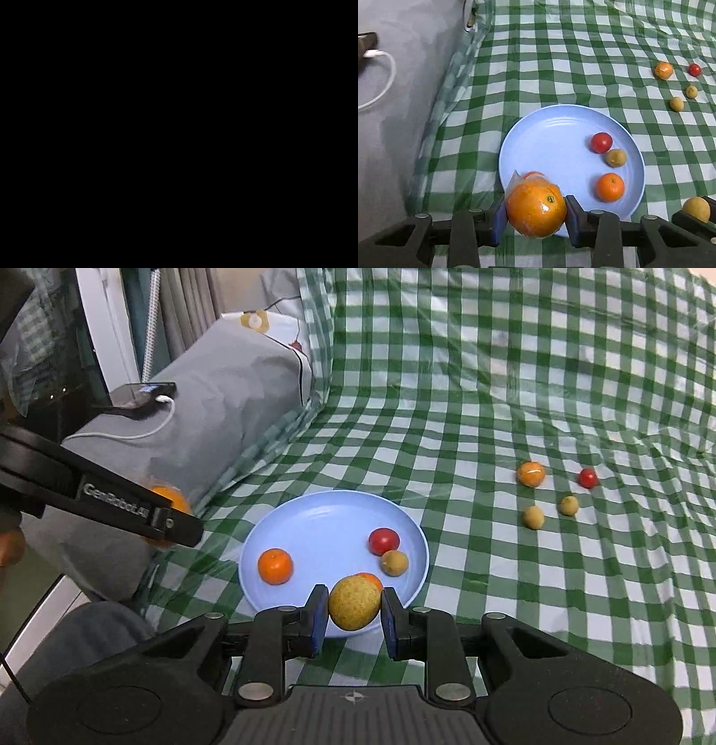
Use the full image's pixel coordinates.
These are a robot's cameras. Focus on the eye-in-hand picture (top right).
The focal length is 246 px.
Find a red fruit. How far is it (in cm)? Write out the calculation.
Position in the image: (601, 143)
Edges: (589, 141), (612, 144)
Size in pixels = sqrt((612 - 589)^2 + (144 - 141)^2) = 23 px
Physical size ≈ 3.2 cm
Depth = focal length * physical size / size in pixels = 246 * 3.2 / 23 = 34.2 cm
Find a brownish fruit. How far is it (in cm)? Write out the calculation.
Position in the image: (616, 157)
Edges: (604, 158), (627, 158)
Size in pixels = 627 - 604 = 23 px
Physical size ≈ 3.2 cm
Depth = focal length * physical size / size in pixels = 246 * 3.2 / 23 = 34.2 cm
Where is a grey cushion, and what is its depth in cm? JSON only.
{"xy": [362, 119], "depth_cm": 20.2}
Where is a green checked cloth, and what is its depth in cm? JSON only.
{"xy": [610, 20], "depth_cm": 52.8}
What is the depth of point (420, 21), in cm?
30.6
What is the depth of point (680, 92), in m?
0.433
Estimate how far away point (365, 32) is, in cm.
24.3
